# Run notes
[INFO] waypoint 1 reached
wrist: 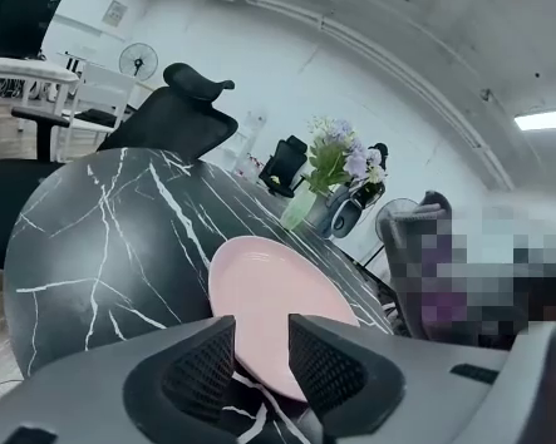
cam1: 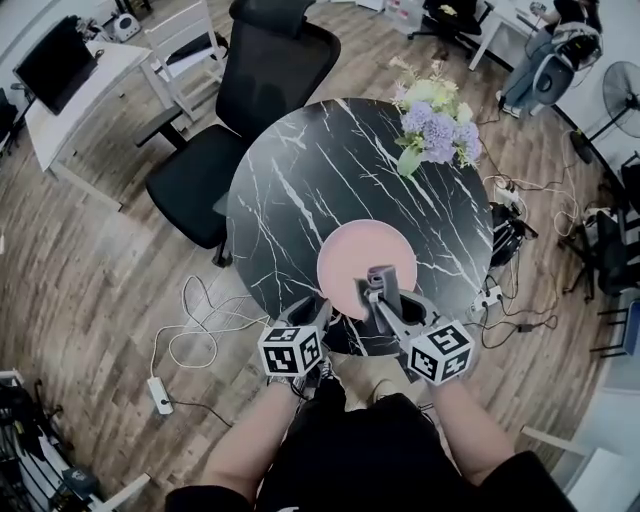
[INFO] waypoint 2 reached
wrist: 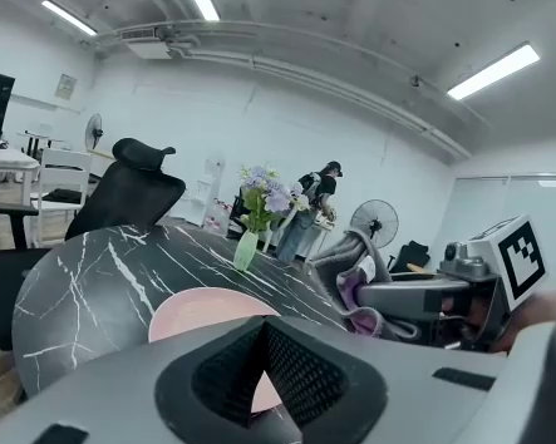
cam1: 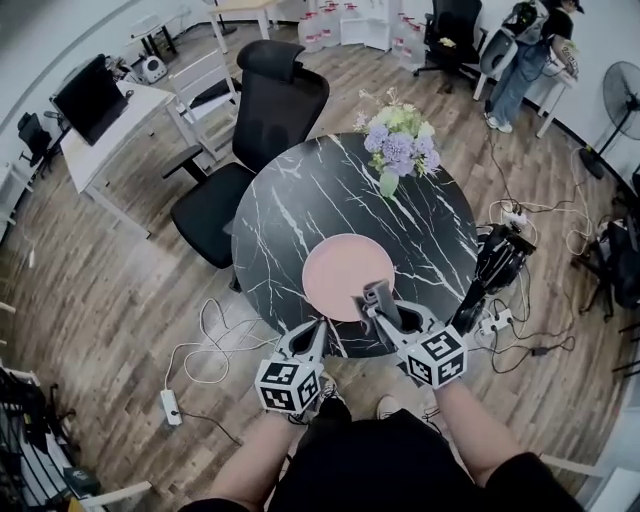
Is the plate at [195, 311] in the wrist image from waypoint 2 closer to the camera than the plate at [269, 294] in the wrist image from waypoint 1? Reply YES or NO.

NO

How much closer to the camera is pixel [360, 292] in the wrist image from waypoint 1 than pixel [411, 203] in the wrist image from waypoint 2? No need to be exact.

2.5 m

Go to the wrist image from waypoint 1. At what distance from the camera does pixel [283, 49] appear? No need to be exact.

2.5 m

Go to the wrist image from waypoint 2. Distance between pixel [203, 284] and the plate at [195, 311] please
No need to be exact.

0.1 m

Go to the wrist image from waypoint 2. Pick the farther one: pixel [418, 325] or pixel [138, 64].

pixel [138, 64]

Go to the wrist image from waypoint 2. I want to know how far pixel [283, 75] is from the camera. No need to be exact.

2.6 m

